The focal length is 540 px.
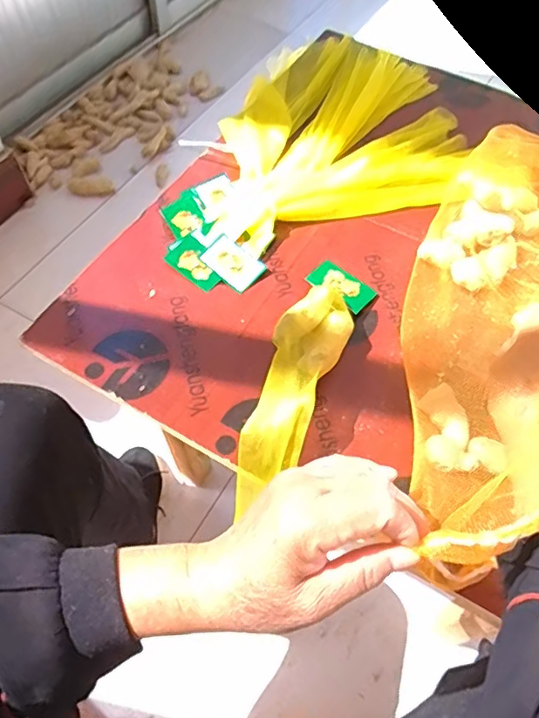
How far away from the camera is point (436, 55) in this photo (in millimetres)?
1800

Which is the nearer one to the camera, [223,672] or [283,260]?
[283,260]

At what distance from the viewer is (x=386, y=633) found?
2.651 ft

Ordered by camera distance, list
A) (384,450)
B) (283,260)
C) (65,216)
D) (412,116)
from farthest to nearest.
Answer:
(65,216)
(412,116)
(283,260)
(384,450)

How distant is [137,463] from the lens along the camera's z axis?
35.09 inches

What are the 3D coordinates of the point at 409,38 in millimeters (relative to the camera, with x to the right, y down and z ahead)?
(469, -1075, 1819)

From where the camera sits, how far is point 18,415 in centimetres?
43.9

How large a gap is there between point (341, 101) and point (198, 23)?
1446 millimetres

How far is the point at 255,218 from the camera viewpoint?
0.563 meters

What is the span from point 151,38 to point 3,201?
849 millimetres

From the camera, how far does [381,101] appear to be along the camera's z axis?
699 mm

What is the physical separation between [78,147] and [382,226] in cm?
110.5

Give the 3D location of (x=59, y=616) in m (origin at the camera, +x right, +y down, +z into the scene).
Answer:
(-0.107, 0.131, 0.277)

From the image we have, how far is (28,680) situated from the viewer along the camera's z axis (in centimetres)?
26.9

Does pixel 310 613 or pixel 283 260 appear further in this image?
pixel 283 260

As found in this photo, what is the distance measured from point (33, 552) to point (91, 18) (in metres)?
1.701

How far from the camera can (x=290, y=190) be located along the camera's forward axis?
22.79 inches

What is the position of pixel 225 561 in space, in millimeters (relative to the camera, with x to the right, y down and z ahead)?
(-23, 105, 281)

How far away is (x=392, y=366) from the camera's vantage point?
19.39 inches

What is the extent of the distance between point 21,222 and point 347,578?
1.240m

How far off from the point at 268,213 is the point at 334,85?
26.4 cm

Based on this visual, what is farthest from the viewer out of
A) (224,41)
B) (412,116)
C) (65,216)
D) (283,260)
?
(224,41)

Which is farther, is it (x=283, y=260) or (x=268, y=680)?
(x=268, y=680)
